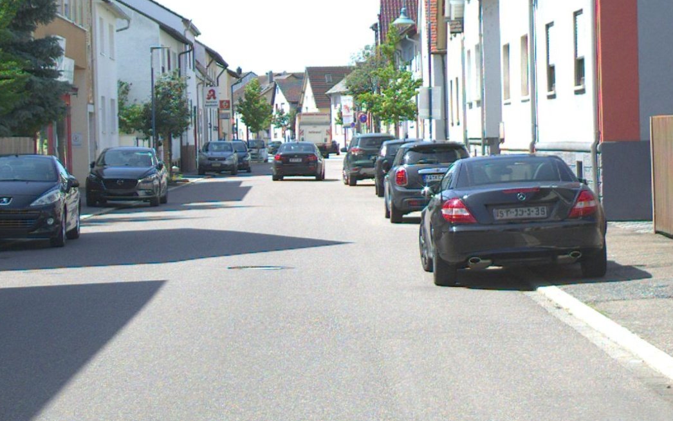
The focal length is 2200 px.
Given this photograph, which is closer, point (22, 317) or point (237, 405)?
point (237, 405)

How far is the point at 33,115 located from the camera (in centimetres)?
5011

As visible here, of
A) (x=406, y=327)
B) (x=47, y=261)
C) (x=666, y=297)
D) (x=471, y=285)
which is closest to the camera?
(x=406, y=327)

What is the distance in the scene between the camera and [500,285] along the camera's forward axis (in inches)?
894

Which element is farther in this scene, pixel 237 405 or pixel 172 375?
pixel 172 375

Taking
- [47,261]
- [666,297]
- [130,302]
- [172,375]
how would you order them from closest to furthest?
[172,375]
[666,297]
[130,302]
[47,261]

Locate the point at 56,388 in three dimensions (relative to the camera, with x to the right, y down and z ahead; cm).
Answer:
(-174, 110, 1369)

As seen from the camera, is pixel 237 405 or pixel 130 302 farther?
pixel 130 302

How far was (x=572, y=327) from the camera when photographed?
1760cm

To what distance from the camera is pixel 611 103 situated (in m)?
36.4

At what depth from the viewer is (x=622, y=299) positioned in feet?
64.9

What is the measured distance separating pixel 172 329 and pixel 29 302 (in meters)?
3.80

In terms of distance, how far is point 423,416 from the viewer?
1217 cm

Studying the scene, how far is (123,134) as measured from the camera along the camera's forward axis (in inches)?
3085

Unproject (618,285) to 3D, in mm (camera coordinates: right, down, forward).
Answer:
(2744, 722, 21474)

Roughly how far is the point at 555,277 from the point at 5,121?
27907mm

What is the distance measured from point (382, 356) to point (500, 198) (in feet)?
22.1

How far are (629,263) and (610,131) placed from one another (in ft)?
39.8

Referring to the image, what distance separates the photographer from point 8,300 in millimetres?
21517

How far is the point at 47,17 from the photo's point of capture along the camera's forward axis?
170 ft

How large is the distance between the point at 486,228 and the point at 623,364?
23.6ft

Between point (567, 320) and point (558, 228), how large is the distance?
12.3 ft

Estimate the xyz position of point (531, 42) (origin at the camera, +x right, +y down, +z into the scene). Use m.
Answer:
(4.34, -3.73, 49.18)
